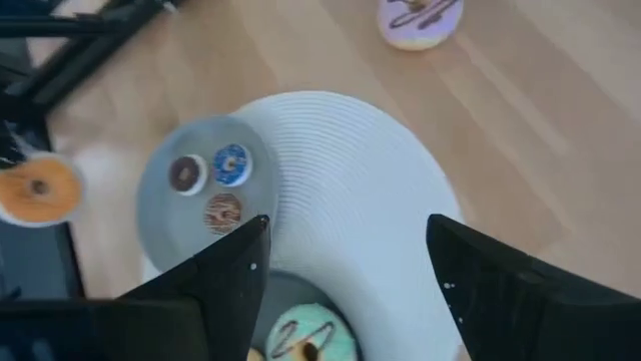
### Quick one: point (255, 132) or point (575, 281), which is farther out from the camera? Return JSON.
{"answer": "point (255, 132)"}

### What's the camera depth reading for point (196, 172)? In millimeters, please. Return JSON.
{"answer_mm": 384}

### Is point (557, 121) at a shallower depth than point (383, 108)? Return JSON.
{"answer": true}

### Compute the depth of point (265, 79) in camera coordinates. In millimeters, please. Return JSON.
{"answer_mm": 400}

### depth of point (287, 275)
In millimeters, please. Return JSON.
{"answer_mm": 333}

